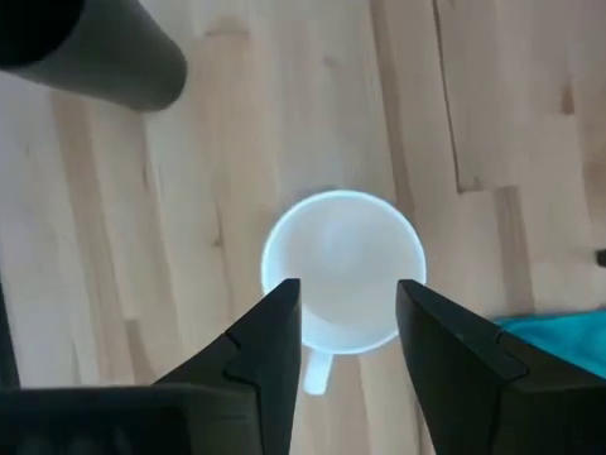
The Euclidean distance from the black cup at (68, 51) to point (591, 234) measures 33.6 cm.
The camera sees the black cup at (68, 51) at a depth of 18.8 cm.
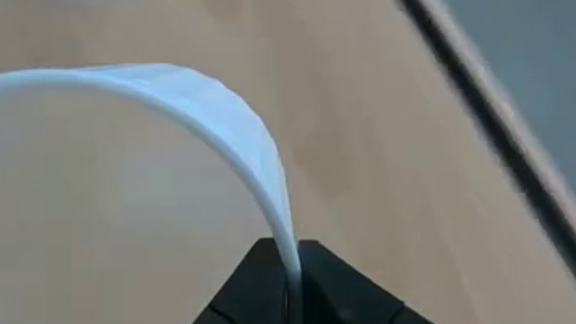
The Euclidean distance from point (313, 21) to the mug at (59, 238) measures 16.4 cm.
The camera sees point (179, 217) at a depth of 13.8 cm.
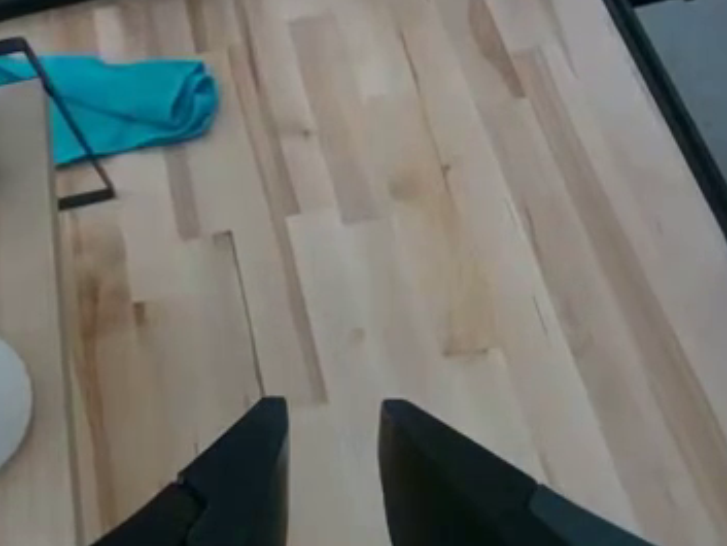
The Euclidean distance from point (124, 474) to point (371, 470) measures 17.7 cm.
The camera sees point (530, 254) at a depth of 53.5 cm.
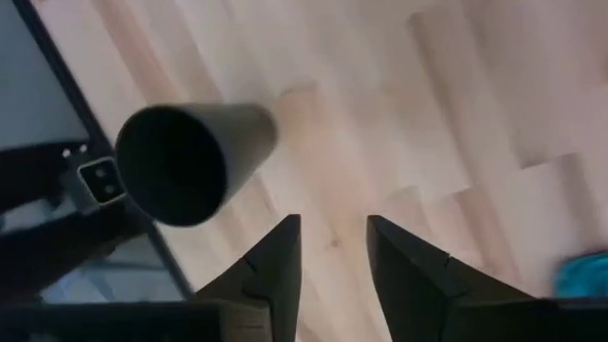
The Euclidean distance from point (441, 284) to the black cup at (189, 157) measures 23.6 cm.
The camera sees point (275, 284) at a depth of 6.3 cm.
